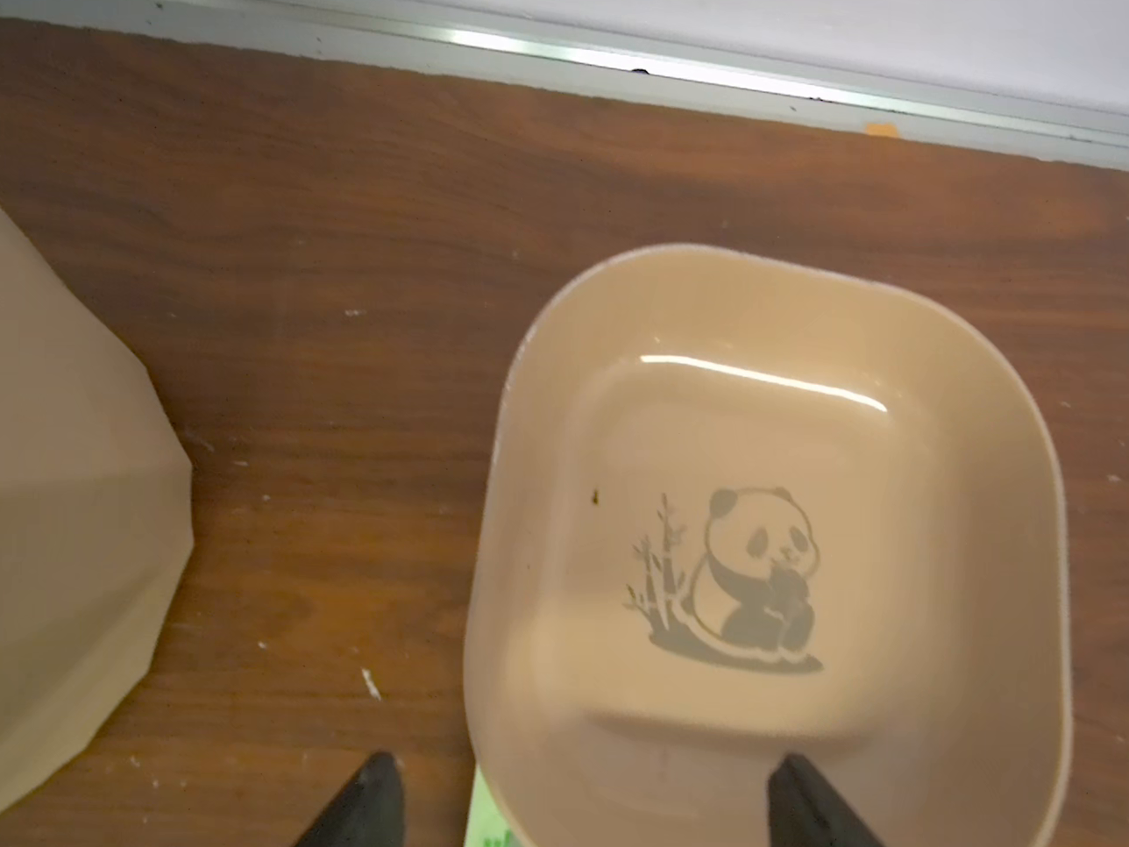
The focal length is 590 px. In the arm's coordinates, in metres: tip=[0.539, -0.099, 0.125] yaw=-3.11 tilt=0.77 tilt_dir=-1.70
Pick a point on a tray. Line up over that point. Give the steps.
Tray: pixel (766, 425)
Going straight down, the gripper lands at: (547, 716)
Offset right in the image ≈ 0.065 m
Offset up in the image ≈ 0.073 m
Image right, in the arm's axes = (cos(yaw), sin(yaw)) = (cos(-3.11), sin(-3.11)) = (-1.000, -0.032)
Image up, in the arm's axes = (-sin(yaw), cos(yaw)) = (0.032, -1.000)
Move = offset right · image right + offset up · image up = 0.065 · (-1.000, -0.032) + 0.073 · (0.032, -1.000) = (-0.063, -0.075) m
Target = tip + move = (0.539, -0.099) + (-0.063, -0.075) = (0.476, -0.174) m
Length of the move = √((-0.063)² + (-0.075)²) = 0.098 m
Lined up to begin with (within 0.02 m)? 0.098 ≥ 0.02, so no
